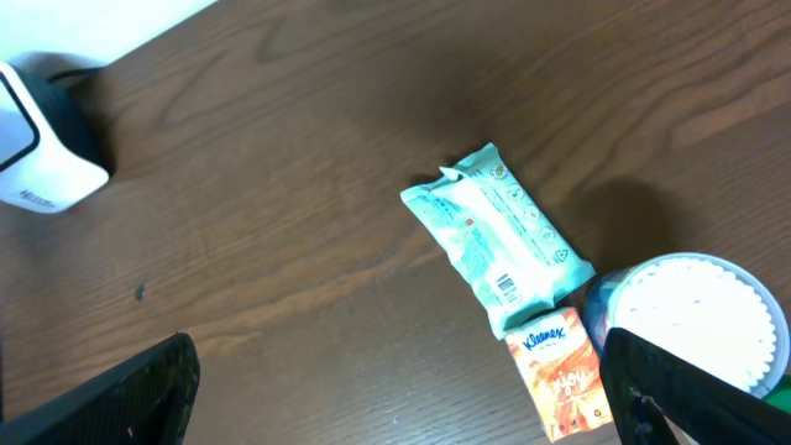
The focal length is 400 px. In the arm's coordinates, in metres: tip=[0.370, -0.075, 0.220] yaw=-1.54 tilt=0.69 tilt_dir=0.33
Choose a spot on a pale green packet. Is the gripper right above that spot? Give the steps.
Pale green packet: pixel (523, 270)
Spot straight below the gripper: (462, 329)
Gap right in the picture: about 0.046 m
Gap up in the picture: about 0.044 m
Picture right, in the arm's axes = (cos(yaw), sin(yaw)) = (cos(-1.54), sin(-1.54)) = (0.031, -1.000)
Picture up, in the arm's axes = (-sin(yaw), cos(yaw)) = (1.000, 0.031)
Move = gap right * picture right + gap up * picture up = 0.046 * (0.031, -1.000) + 0.044 * (1.000, 0.031) = (0.045, -0.045) m
New position = tip + move = (0.370, -0.075) + (0.045, -0.045) = (0.415, -0.120) m
Length of the move = sqrt(0.045^2 + (-0.045)^2) = 0.064 m
Lined up (within 0.02 m)? 0.064 >= 0.02, so no
